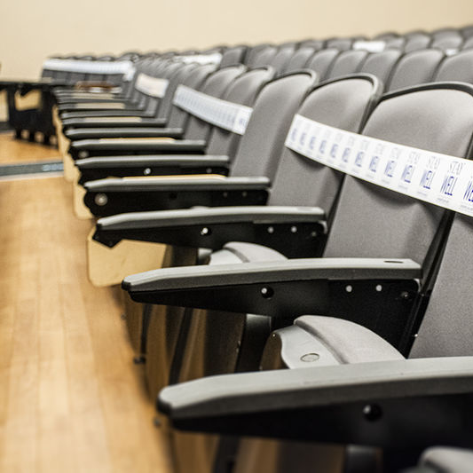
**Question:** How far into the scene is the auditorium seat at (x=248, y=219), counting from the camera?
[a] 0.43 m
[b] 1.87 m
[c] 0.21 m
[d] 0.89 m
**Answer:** [b] 1.87 m

